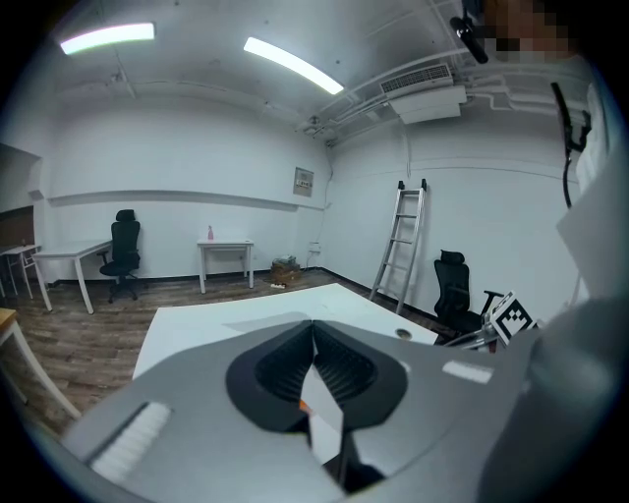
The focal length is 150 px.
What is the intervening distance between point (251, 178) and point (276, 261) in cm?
143.8

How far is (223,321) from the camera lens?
1.397 ft

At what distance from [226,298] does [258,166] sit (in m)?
2.033

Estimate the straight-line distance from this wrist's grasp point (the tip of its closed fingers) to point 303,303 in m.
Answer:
0.537

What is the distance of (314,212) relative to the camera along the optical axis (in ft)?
9.702

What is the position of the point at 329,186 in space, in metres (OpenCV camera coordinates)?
(0.391, -1.376, 2.966)

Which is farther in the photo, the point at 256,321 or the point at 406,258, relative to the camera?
the point at 406,258

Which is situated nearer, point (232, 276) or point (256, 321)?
point (256, 321)

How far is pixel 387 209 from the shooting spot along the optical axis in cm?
200.8

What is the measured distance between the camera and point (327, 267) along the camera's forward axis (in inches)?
120.66

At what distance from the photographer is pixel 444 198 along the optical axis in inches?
54.58

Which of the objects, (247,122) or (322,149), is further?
(322,149)

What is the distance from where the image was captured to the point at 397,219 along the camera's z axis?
180.4cm

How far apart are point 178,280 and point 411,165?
151.29 inches

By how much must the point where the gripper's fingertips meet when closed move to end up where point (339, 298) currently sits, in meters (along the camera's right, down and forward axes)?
(0.127, 0.173, 0.572)

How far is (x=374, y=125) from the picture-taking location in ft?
6.232

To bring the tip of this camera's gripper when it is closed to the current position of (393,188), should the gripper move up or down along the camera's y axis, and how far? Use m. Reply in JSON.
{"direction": "up", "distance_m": 0.978}

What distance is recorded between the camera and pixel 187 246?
1.833 m

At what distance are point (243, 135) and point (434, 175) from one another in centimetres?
279.5

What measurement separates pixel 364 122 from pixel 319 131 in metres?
0.818

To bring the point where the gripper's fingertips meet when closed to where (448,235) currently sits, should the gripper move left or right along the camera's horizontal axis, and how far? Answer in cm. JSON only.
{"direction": "right", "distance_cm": 161.9}

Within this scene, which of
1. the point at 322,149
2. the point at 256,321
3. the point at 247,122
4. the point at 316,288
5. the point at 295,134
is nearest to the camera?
the point at 256,321

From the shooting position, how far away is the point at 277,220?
8.567 feet

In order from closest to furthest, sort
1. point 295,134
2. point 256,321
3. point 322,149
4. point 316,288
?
point 256,321
point 316,288
point 295,134
point 322,149

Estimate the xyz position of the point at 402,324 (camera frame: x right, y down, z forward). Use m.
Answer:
(0.350, 0.284, 0.481)

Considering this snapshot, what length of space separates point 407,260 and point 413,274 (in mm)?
202

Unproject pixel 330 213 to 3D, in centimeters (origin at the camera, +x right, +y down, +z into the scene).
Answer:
(39.8, -76.6, 295.5)
